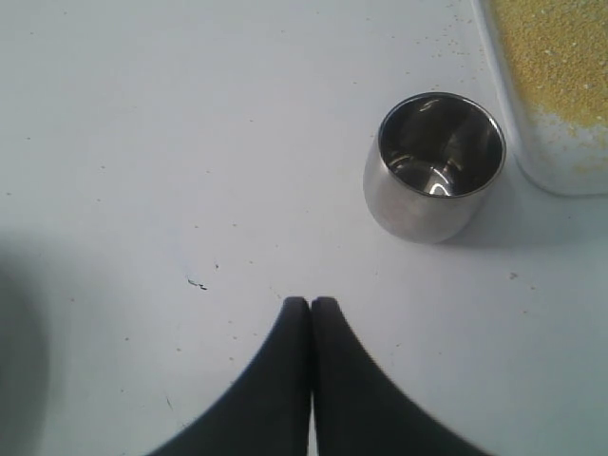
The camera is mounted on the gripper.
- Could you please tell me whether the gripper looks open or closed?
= It looks closed.
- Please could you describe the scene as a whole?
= The camera looks down on a pale surface scattered with small dark specks and marks. A shiny, empty-looking metal cup stands towards the upper right, next to a white tray with a yellowish, grainy material in it. The dark, pointed tips of a gripper reach in from the bottom, and a blurry grey shape shows at the left edge.
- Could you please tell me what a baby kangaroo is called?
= A joey.
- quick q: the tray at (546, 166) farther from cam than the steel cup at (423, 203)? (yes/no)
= Yes
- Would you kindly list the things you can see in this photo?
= I can see a shiny metal cup, part of a white tray holding yellowish grains, the dark tips of a gripper, and a blurry grey shape at the left edge, all over a pale, speckled surface.
